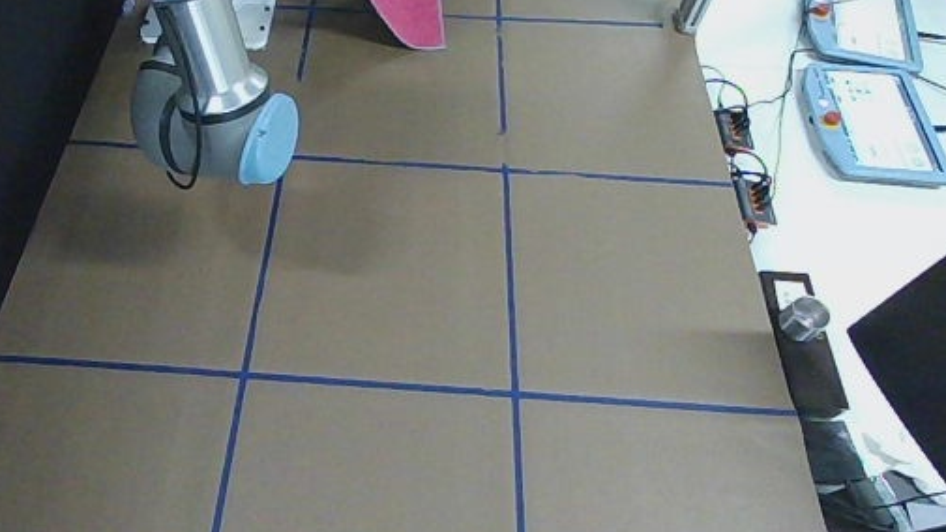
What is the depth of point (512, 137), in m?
1.28
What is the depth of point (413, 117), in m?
1.31
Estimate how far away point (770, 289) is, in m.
1.13
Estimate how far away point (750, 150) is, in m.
1.38
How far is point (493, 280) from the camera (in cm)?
111.2
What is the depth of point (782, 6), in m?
1.64
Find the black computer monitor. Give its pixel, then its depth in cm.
(916, 345), 88.9 cm
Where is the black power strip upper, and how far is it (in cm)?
(733, 122), 138.1 cm
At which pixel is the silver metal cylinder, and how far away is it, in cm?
(802, 319), 108.1 cm
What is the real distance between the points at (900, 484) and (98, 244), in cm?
128.7
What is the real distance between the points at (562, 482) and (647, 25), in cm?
95.3
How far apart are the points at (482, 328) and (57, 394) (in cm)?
63.5
